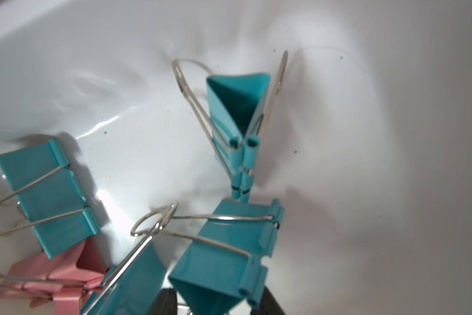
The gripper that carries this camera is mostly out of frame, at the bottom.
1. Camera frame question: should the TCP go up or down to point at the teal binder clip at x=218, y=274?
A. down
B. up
B
